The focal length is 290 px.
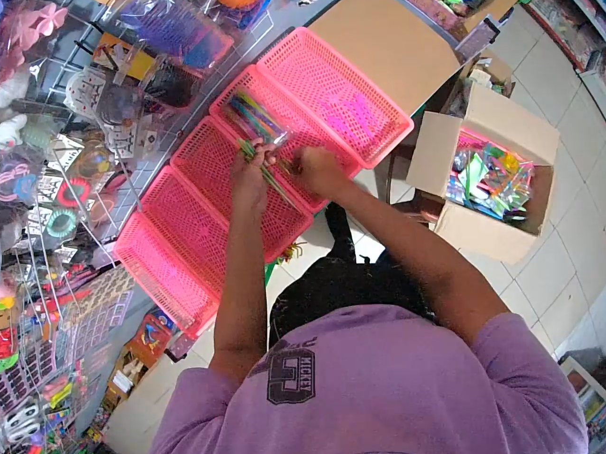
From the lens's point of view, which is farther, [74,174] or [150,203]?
[150,203]

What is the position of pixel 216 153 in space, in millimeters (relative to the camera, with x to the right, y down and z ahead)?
(-174, -149, 554)

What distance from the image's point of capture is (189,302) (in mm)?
647

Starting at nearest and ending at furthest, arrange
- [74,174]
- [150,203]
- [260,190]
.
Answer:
1. [74,174]
2. [260,190]
3. [150,203]

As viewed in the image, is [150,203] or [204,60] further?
[150,203]

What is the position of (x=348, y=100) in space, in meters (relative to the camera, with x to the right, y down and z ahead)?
(0.091, -0.256, 0.544)

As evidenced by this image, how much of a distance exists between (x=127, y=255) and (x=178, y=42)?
559mm

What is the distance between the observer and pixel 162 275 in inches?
25.39

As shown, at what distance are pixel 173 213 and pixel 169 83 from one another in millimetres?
321

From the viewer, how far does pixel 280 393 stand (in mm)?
221

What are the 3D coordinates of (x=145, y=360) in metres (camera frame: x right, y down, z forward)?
(-0.883, 0.747, 1.335)

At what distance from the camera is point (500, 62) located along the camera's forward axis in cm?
98.3

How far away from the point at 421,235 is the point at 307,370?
0.802 feet

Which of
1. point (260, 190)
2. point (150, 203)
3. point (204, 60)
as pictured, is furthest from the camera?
point (150, 203)

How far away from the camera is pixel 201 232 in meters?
0.610

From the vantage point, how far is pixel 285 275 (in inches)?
50.58

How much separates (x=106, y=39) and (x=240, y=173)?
0.917 ft

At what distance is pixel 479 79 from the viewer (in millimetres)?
979

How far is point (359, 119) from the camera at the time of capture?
1.783ft

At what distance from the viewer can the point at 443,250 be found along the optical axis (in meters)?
0.364

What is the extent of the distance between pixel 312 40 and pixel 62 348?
1110 millimetres

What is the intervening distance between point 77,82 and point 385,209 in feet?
1.420
